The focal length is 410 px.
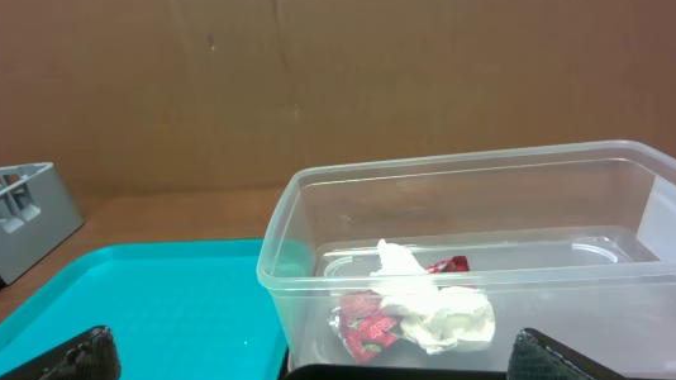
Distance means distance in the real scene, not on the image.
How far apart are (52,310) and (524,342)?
486 mm

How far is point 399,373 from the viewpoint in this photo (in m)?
0.26

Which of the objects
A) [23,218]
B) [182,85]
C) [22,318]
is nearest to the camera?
[22,318]

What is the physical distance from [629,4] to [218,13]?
50.2 centimetres

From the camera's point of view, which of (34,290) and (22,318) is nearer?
(22,318)

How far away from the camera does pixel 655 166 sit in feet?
1.16

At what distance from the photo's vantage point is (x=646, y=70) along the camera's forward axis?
1.726ft

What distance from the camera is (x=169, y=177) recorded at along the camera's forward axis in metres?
0.68

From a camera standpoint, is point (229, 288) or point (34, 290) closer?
point (229, 288)

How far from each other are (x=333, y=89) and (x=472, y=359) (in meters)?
0.40

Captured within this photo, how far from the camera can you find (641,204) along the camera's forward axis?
371 mm

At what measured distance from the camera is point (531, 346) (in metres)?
0.09

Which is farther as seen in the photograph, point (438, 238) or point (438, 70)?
point (438, 70)

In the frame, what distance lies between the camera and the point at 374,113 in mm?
586

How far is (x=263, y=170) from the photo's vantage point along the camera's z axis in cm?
65.0

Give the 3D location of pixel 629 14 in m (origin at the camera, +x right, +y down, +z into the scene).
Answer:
(0.339, -0.204, 0.502)

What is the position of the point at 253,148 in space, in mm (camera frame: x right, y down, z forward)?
(-132, -64, 635)

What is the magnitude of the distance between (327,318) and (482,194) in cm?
22.3

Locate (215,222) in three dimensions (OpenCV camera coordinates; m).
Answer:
(-0.173, 0.046, 0.571)

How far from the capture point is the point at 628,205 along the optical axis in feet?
1.27

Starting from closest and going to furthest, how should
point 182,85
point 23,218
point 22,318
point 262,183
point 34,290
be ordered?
point 22,318 → point 34,290 → point 23,218 → point 182,85 → point 262,183

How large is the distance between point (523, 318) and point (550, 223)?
198 millimetres

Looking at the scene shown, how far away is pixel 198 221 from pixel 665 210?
0.52 meters
